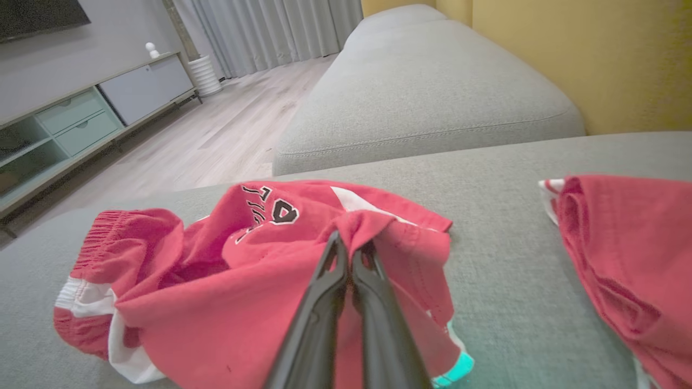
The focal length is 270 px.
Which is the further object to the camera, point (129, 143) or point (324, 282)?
point (129, 143)

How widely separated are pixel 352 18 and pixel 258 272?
3.56m

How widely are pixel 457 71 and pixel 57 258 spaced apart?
0.71 m

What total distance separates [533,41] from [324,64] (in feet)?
8.36

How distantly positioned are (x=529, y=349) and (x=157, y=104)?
2.82 meters

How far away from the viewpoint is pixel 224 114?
214.3 centimetres

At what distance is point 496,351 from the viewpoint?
0.433 ft

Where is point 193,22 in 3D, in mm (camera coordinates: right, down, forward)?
(-1766, -2226, 2975)

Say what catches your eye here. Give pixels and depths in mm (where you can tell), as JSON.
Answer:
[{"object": "printed number", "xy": [283, 212], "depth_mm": 161}, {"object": "red garment", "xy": [216, 270]}]

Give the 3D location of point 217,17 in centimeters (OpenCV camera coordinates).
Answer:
(-152.3, -233.6, 304.8)

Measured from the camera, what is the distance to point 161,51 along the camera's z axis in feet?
8.36

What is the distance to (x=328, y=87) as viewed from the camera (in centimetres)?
65.9

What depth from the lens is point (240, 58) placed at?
130.44 inches

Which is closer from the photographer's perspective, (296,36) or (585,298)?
(585,298)

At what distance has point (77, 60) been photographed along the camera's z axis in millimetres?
1847

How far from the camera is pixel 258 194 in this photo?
0.603 feet

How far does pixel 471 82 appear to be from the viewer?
482 mm

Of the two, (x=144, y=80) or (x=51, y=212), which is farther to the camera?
(x=144, y=80)
